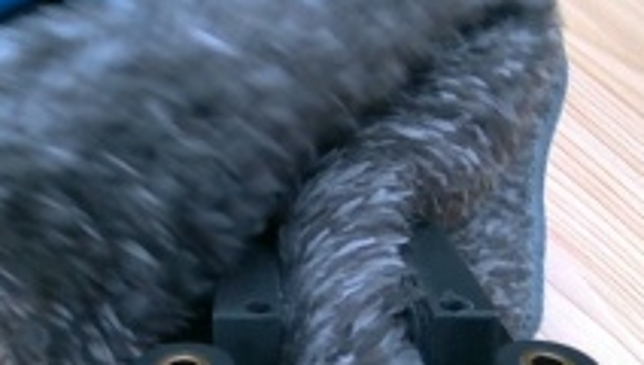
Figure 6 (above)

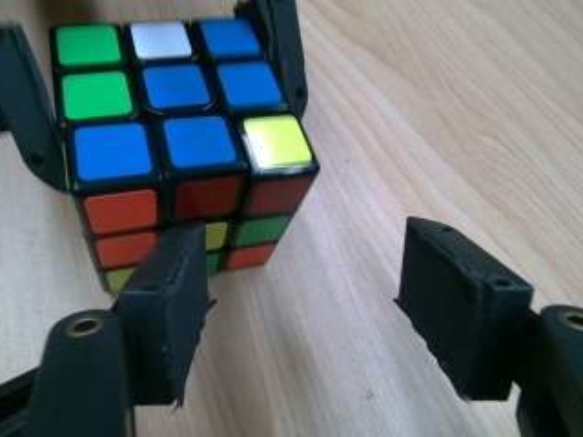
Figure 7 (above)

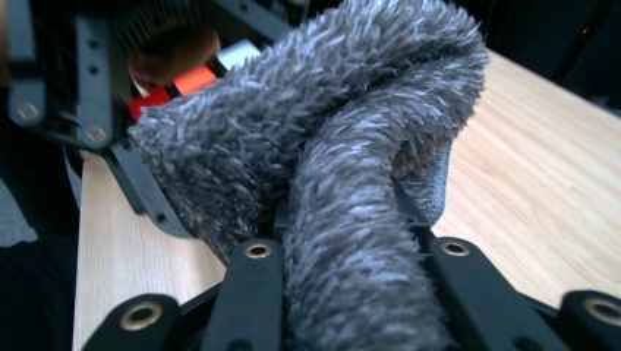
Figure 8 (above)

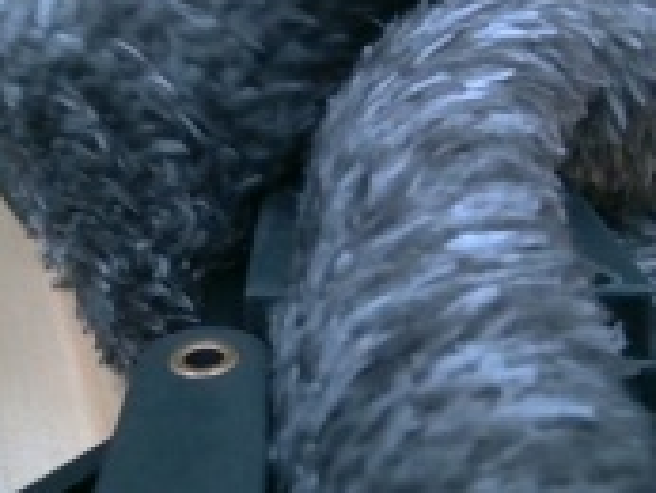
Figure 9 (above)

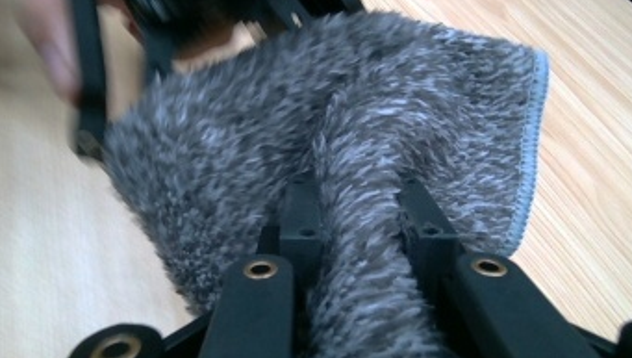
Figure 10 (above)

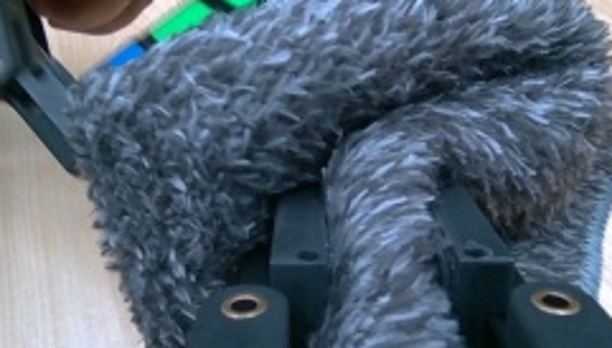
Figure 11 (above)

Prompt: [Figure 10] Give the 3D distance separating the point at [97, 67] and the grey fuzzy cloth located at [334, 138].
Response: Roughly 72 millimetres.

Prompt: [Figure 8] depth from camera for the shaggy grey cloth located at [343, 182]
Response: About 77 millimetres.

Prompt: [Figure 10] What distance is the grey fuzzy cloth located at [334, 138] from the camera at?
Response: 101 millimetres from the camera.

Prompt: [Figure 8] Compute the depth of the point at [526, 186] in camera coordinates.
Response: Estimated at 302 millimetres.

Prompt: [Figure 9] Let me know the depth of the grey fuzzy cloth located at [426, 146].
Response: About 80 millimetres.

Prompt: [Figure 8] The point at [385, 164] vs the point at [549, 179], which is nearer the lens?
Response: It looks like the point at [385, 164] is nearer.

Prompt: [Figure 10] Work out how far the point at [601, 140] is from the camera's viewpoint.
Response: 296 millimetres.

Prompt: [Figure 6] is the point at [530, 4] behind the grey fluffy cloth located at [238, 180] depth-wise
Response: Yes.

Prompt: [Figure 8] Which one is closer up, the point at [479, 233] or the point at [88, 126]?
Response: The closer one is the point at [88, 126].

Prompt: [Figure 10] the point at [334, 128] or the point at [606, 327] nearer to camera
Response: Pretty sure it's the point at [334, 128].

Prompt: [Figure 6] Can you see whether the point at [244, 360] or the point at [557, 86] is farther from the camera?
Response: I think the point at [557, 86].

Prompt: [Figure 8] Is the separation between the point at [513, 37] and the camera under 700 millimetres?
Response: No.

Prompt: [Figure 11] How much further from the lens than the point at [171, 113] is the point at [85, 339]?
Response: Depth difference is 132 millimetres.

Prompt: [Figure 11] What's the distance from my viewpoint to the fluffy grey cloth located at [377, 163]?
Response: About 90 millimetres from the camera.

